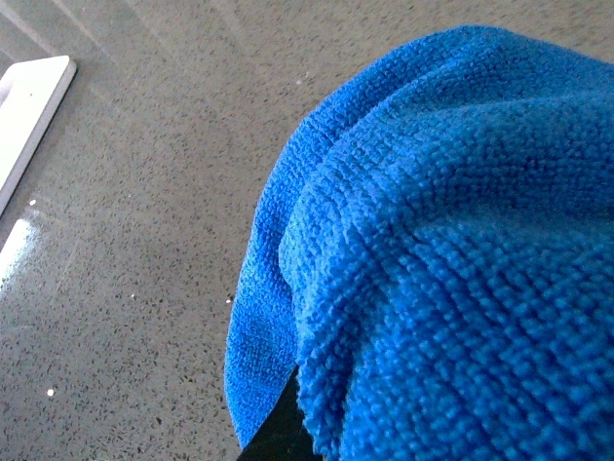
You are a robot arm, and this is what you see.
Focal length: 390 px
how about the point at [138, 211], is it farther than 16 centimetres from the camera

yes

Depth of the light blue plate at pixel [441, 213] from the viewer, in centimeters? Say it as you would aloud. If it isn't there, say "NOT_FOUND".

NOT_FOUND

